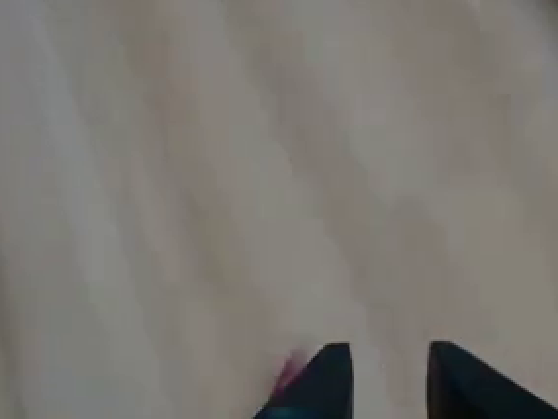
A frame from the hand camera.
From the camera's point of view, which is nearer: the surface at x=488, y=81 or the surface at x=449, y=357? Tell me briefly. The surface at x=449, y=357, it seems.
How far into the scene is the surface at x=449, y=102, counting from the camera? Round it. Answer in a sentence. The depth is 9 inches.
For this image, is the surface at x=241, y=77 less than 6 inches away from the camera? no
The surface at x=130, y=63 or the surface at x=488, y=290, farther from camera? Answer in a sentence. The surface at x=130, y=63 is further.
